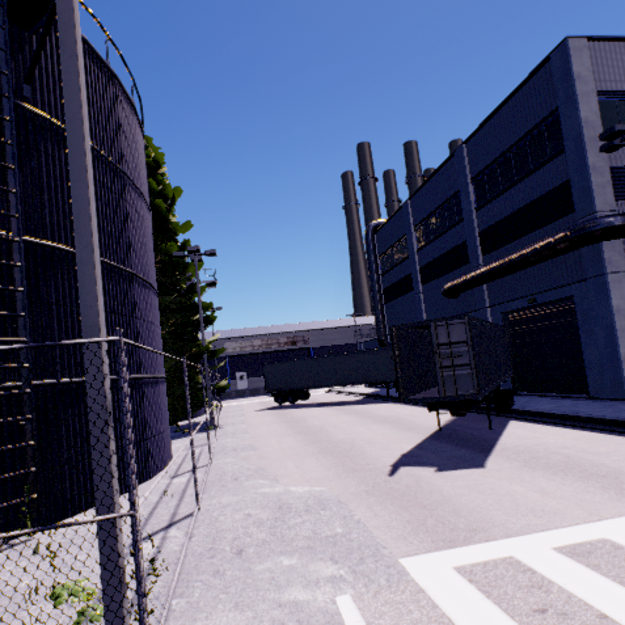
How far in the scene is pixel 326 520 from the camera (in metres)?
6.99

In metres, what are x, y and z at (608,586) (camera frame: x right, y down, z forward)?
(3.22, 3.01, 4.54)

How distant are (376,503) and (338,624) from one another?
3875 millimetres

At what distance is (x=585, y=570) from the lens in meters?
4.90

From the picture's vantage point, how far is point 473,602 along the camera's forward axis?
444 cm

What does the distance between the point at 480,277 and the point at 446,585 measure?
2088 cm

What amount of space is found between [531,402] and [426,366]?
605 cm

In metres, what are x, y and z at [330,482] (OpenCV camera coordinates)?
(0.41, 4.08, 9.71)

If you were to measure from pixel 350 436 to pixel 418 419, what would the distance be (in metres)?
4.14

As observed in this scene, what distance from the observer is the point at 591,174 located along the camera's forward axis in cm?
1813

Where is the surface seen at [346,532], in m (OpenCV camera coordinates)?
(0.53, 3.50, 6.41)

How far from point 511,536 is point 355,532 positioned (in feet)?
7.35

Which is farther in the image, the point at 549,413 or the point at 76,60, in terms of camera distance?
the point at 549,413

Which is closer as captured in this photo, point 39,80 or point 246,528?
point 246,528

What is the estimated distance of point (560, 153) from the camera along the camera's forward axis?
19.8m

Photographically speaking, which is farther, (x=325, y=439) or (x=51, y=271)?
(x=325, y=439)

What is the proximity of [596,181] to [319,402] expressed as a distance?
75.1 feet

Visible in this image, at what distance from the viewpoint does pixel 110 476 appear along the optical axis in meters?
3.83

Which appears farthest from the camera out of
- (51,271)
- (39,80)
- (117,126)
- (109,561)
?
(117,126)

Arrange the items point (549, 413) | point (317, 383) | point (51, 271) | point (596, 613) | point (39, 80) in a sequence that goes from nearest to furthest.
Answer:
1. point (596, 613)
2. point (51, 271)
3. point (39, 80)
4. point (549, 413)
5. point (317, 383)

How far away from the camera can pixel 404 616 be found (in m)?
4.27

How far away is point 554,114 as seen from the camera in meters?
20.0

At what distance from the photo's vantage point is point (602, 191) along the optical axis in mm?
18120
